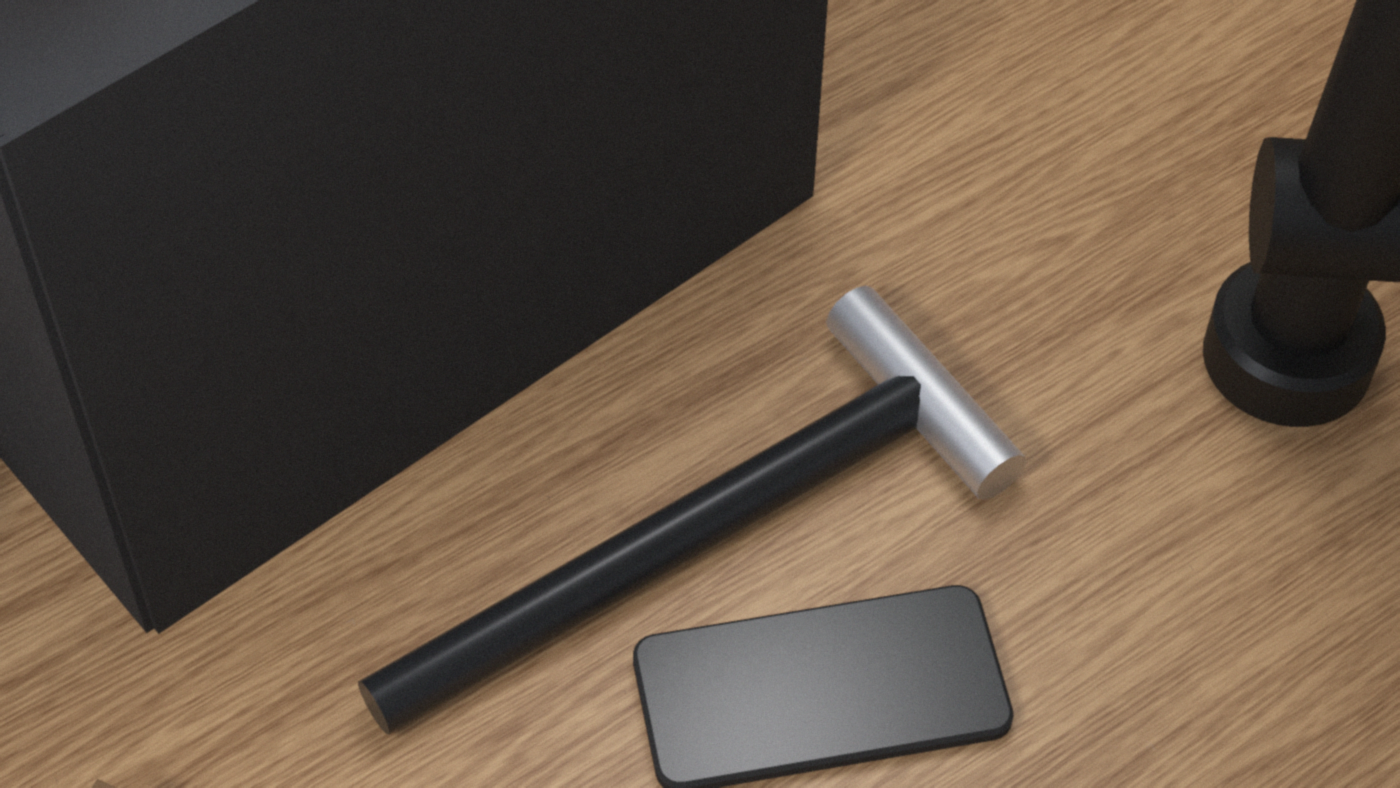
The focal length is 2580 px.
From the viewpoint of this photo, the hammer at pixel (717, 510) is 108.5 centimetres away.
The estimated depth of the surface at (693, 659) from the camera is 106.2 centimetres.
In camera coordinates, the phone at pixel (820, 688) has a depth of 105.5 centimetres.
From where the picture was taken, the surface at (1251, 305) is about 113.5 centimetres away.
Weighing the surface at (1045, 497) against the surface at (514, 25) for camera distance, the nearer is the surface at (514, 25).
